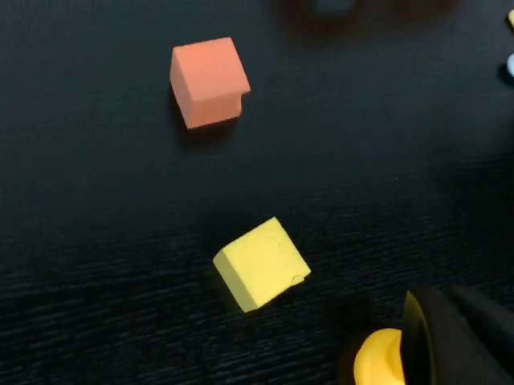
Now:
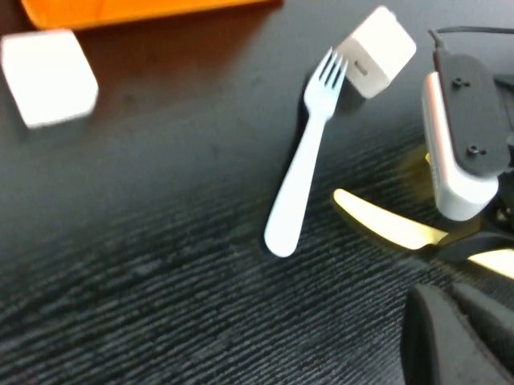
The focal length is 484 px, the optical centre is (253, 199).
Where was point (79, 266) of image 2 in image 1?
[345, 89]
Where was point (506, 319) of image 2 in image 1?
on the gripper
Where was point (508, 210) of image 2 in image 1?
out of view
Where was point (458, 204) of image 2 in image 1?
out of view
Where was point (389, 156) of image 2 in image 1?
out of view
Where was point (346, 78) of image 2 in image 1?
out of view
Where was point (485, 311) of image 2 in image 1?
on the gripper
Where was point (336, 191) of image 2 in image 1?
out of view
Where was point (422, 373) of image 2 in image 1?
on the gripper
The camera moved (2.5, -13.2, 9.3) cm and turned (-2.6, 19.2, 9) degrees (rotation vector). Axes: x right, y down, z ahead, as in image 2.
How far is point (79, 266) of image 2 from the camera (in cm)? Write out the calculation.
In image 1: (345, 89)
Lens distortion: small
Without the rotation = (345, 89) rotated by (2.6, -19.2, -9) degrees = (162, 65)
Parallax in y = 65 - 266 = -201 px
Pixels from centre = 65 - 199 = -134 px
Depth = (focal length * move down - pixels from centre * move ahead) / parallax = (484 * (-13.2) - (-134) * 9.3) / (-201) = (-6388.8 - (-1246.2)) / (-201) = -5142.6 / (-201) = 25.6 cm
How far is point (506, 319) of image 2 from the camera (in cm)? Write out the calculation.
In image 1: it moves with the camera, so can't triangulate
Depth by eye ≈ 9.2 cm
